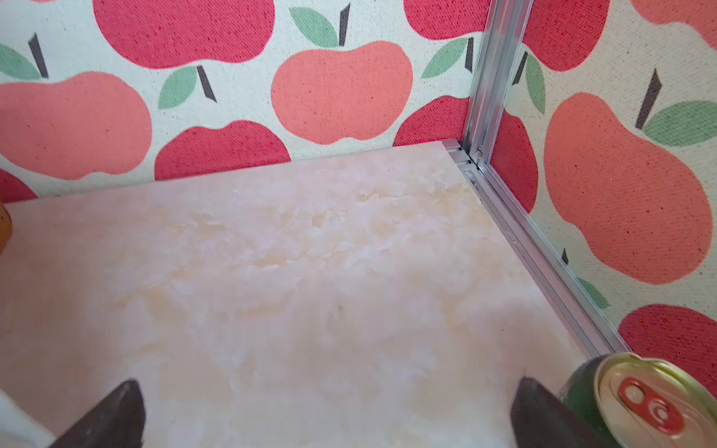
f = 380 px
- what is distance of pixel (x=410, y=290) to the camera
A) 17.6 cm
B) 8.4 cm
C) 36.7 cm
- C)
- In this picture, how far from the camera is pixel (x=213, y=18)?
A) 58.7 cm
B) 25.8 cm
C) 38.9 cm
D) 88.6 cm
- C)
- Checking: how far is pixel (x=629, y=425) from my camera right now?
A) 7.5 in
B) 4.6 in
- A)
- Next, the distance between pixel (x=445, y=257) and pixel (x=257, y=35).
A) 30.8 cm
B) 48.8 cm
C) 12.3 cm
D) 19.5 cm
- A)
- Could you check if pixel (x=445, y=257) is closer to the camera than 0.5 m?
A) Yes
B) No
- A)
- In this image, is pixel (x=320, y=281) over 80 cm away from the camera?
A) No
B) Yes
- A)
